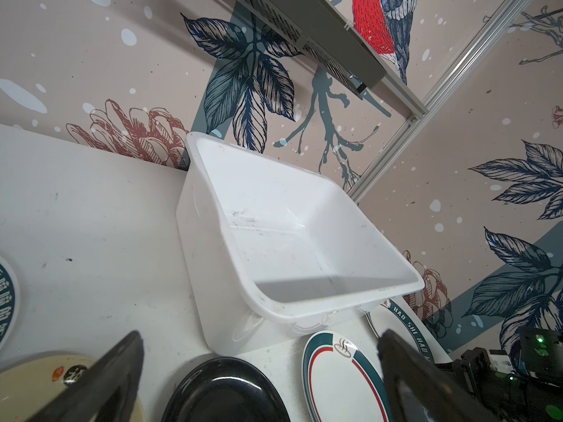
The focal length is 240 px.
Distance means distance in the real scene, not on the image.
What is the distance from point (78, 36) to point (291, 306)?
0.496 metres

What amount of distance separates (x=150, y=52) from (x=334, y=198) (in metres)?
0.499

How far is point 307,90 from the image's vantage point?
0.604 metres

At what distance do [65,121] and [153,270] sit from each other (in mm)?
325

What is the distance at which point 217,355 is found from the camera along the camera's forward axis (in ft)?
0.991

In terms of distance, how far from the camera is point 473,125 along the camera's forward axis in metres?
0.713

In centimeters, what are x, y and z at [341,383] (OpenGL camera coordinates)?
(8.9, -24.7, -37.9)

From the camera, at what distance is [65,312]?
237mm

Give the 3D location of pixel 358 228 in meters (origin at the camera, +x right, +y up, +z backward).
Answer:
(0.177, -0.038, -0.578)

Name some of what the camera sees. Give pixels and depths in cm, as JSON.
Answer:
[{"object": "teal-rimmed plate", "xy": [1, 292], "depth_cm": 20.7}]

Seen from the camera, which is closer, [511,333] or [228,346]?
[228,346]

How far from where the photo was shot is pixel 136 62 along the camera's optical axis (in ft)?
1.319

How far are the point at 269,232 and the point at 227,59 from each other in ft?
1.182

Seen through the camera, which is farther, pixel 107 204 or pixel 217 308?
pixel 107 204

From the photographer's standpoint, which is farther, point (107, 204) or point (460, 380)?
point (460, 380)

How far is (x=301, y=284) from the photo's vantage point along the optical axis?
499mm

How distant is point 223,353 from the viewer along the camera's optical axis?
290 mm

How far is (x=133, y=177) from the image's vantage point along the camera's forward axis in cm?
43.6
